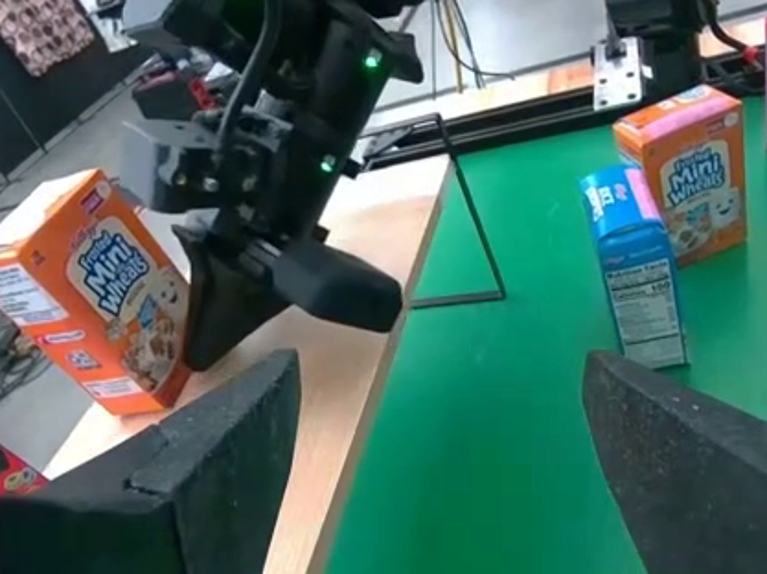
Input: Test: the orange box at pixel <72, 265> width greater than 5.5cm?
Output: Yes
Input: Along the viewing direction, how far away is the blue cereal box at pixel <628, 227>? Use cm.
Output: 33.6
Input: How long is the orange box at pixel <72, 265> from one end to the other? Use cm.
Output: 12.8
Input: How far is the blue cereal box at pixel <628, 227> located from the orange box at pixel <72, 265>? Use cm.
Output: 30.0
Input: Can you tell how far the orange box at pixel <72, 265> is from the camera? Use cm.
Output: 30.4
